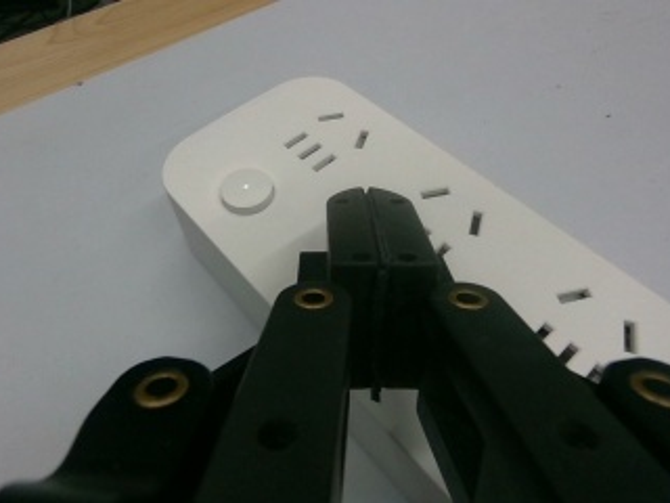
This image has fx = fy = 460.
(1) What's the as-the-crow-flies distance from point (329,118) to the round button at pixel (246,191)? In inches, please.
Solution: approx. 1.5 inches
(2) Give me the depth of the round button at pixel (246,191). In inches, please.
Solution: approx. 4.8 inches
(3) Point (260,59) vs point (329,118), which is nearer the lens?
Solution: point (329,118)
